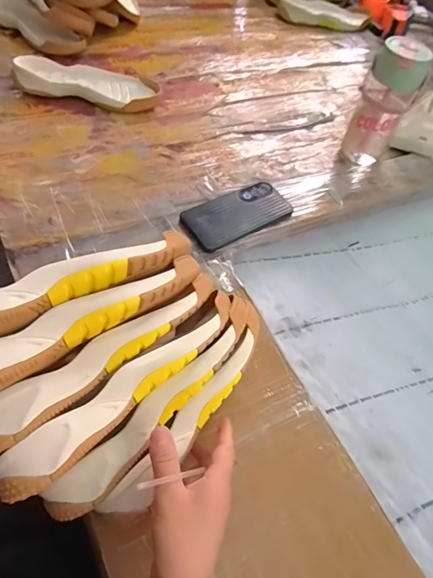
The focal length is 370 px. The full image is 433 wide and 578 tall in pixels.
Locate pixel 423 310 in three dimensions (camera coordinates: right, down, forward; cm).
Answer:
(33.1, 3.5, 57.1)

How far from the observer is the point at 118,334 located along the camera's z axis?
11.98 inches

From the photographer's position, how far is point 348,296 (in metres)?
0.574

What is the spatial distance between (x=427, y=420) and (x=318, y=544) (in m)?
0.231

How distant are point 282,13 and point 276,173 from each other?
2.317 feet

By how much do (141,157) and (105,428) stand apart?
1.604 feet

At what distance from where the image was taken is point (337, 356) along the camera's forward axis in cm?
50.0

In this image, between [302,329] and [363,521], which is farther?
[302,329]

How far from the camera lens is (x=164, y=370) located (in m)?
0.301

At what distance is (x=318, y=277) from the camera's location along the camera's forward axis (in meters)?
0.595

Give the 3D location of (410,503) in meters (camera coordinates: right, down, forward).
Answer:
(0.221, 0.245, 0.393)

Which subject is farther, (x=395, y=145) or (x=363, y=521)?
(x=395, y=145)

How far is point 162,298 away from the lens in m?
0.327

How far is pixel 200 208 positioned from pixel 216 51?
56.6 cm

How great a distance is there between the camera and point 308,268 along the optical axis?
1.981ft

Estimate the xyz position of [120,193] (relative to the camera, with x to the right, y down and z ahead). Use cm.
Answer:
(-14.7, -14.5, 58.7)

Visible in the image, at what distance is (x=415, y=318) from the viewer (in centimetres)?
55.9

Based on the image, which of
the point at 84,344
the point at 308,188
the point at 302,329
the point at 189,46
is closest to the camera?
the point at 84,344

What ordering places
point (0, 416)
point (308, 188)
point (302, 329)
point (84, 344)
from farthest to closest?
point (308, 188)
point (302, 329)
point (84, 344)
point (0, 416)

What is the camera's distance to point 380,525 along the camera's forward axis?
1.130 feet

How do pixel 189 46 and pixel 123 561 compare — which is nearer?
pixel 123 561

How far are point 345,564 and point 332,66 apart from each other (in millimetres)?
1035

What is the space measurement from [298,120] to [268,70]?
0.197m
